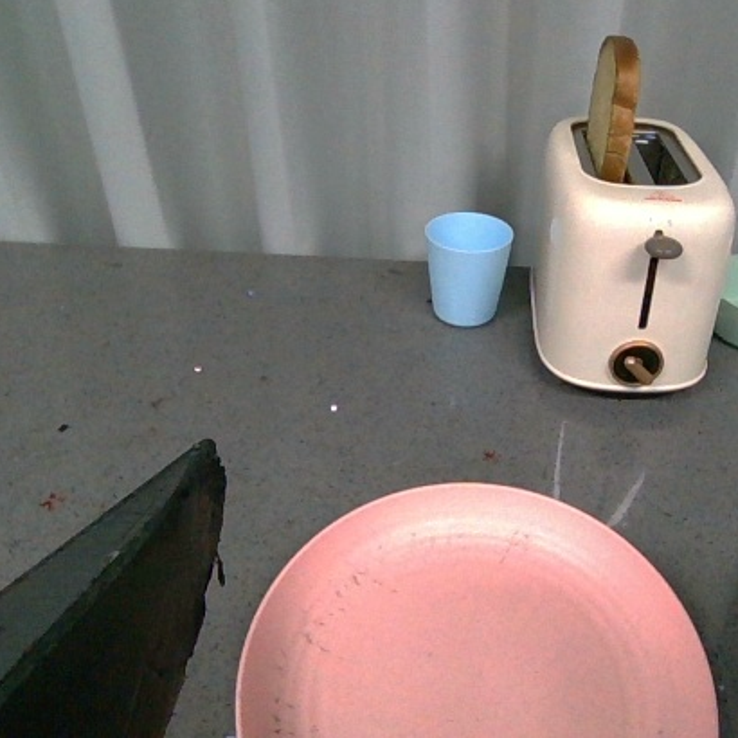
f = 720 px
From the gripper's perspective, how far above or below its aim is the pink plate at <476, 623> (centimeters)? A correction of 27.4cm down.
Along the approach direction, how far is the pink plate at <476, 623> past the fingertips (centimeters)? It's 17.9cm.
Based on this wrist cam shot, is the toaster at <629, 267> left of where the TCP is now? no
